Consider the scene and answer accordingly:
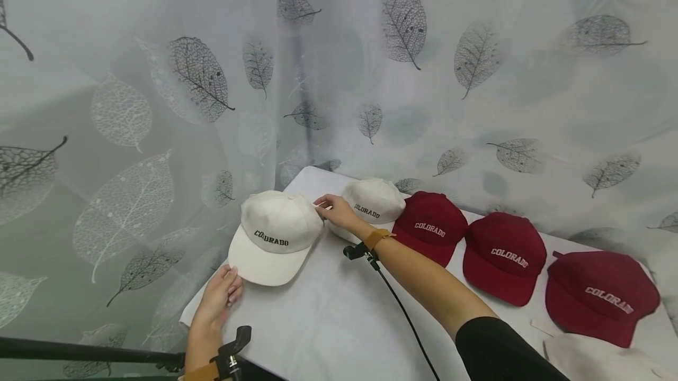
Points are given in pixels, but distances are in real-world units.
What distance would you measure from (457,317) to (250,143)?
54.0cm

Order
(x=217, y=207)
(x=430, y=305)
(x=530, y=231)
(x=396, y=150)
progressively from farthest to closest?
(x=396, y=150), (x=530, y=231), (x=217, y=207), (x=430, y=305)

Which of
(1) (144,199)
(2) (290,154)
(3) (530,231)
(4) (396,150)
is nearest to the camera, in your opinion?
(1) (144,199)

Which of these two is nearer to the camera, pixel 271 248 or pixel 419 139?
pixel 271 248

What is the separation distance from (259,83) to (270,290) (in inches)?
20.74

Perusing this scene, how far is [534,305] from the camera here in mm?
575

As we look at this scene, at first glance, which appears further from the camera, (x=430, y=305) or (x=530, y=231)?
(x=530, y=231)

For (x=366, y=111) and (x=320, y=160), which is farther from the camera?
(x=320, y=160)

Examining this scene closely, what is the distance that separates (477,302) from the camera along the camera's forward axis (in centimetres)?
37.4

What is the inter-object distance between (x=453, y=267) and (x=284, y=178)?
1.927ft

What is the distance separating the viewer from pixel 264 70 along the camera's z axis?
0.526m

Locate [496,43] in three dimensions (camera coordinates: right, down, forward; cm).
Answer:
(30.0, -30.6, 47.0)

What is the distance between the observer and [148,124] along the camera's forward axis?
0.298m

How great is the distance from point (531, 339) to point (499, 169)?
0.433 meters

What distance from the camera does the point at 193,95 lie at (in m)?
0.346

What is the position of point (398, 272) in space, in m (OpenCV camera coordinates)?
(0.114, 0.171, 0.468)

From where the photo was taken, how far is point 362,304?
22.35 inches

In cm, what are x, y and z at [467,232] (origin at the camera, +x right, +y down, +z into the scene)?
(35.7, 12.6, 68.3)

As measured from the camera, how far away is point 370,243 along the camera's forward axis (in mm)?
510

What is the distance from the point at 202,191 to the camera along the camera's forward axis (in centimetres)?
45.8

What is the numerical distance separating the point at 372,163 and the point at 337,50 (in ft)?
1.187

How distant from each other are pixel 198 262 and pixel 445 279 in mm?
502

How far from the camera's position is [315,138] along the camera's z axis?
2.651 feet
